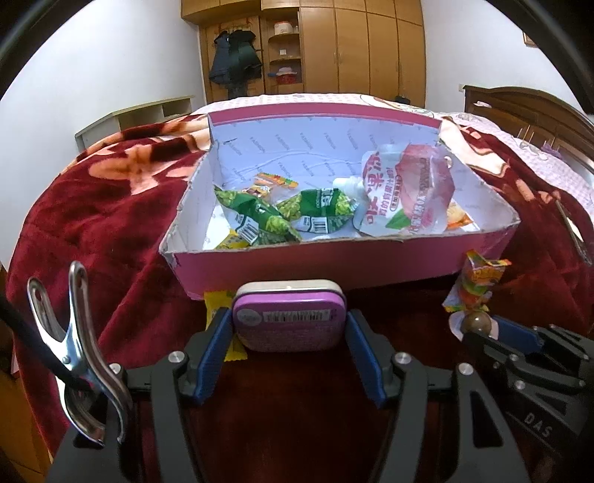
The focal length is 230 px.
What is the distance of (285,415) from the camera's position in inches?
3.70

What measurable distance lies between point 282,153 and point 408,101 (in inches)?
116.09

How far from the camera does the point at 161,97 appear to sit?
5.375ft

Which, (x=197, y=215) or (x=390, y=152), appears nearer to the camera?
(x=390, y=152)

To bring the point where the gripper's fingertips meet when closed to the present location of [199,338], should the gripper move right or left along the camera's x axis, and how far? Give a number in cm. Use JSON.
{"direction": "left", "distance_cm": 3.6}

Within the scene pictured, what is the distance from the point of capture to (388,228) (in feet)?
0.448

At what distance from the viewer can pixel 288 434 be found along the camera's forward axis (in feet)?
0.280

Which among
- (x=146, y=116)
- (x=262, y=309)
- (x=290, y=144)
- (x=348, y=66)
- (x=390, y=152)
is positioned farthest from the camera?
(x=348, y=66)

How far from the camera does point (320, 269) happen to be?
12.2cm

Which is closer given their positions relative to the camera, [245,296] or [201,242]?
[245,296]

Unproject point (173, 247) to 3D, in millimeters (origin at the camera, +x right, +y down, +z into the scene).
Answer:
(-67, -4, 123)

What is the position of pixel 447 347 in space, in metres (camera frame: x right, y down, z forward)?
(0.107, 0.062, 0.114)

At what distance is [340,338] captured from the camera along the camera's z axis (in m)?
0.117

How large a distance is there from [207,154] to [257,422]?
22.3cm

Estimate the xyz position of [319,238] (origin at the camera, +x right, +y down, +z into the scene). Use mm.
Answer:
(25, -12, 178)

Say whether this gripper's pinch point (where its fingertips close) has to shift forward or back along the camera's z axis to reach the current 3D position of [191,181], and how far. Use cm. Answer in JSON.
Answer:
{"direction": "forward", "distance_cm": 3.0}

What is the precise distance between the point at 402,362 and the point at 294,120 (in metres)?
0.229

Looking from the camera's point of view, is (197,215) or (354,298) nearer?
(354,298)

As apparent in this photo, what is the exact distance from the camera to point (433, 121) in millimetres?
196

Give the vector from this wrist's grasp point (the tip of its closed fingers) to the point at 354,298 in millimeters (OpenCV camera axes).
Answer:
(45, -5, 15)

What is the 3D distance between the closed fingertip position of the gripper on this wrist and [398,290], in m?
0.082

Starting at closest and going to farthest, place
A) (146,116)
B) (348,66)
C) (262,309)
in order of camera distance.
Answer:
(262,309), (146,116), (348,66)

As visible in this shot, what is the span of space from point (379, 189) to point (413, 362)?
0.392 feet

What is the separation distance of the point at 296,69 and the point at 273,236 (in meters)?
3.200

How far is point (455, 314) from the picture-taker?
13.1 centimetres

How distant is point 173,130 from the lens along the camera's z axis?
382 millimetres

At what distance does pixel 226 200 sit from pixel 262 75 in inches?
131.97
